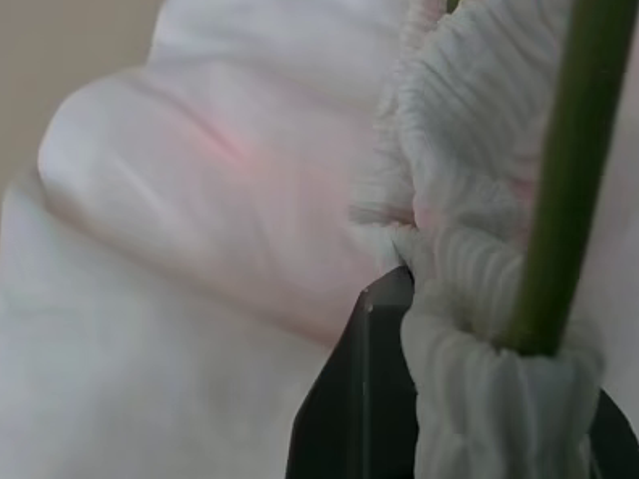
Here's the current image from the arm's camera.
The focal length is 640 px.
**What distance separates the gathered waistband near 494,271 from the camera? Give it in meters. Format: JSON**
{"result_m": 0.064}

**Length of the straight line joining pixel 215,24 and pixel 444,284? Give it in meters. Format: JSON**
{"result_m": 0.118}

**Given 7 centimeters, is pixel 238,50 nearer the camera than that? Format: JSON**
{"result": false}

